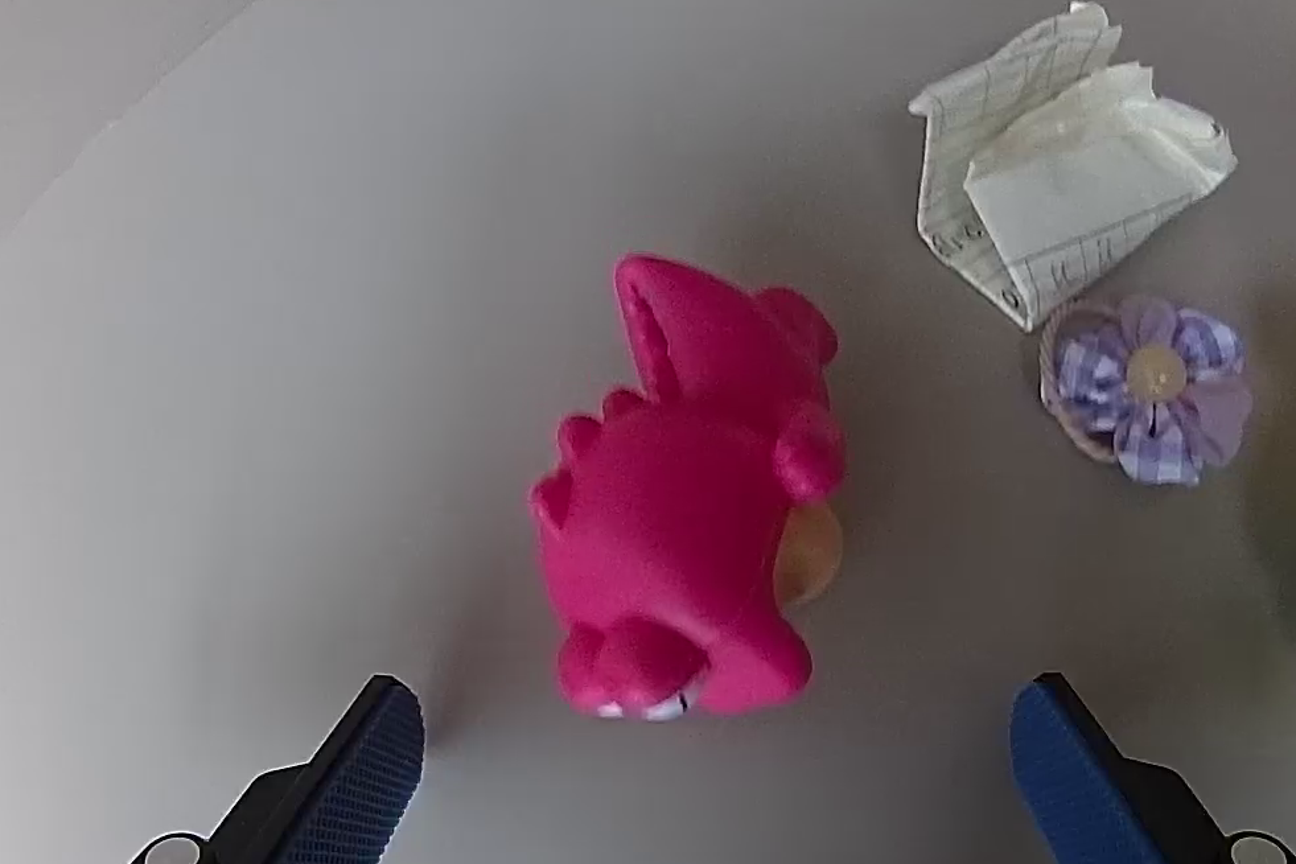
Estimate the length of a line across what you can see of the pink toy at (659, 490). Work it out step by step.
True size ≈ 3.1 cm
Edge pixels: (547, 472), (802, 514)
Size in the image = √((802 − 547)² + (514 − 472)²) = 258 px
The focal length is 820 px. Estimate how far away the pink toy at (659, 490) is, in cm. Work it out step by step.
Distance from the camera = focal length × true size ÷ size in the image = 820 × 3.1 ÷ 258 = 9.9 cm
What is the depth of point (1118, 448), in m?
0.129
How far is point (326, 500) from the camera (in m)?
0.133
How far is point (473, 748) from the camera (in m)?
0.116
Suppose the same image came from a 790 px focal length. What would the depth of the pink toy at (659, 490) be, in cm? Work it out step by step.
Distance from the camera = focal length × true size ÷ size in the image = 790 × 3.1 ÷ 258 = 9.5 cm
